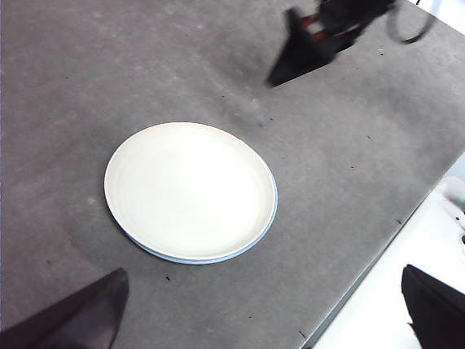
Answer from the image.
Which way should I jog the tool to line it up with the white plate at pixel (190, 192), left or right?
Left
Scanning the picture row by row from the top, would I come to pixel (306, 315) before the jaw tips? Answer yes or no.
No
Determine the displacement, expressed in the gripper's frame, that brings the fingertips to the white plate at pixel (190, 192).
Left by 9.8 centimetres, down by 10.0 centimetres, forward by 33.7 centimetres
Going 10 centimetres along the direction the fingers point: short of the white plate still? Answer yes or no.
Yes
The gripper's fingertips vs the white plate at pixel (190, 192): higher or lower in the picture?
Lower
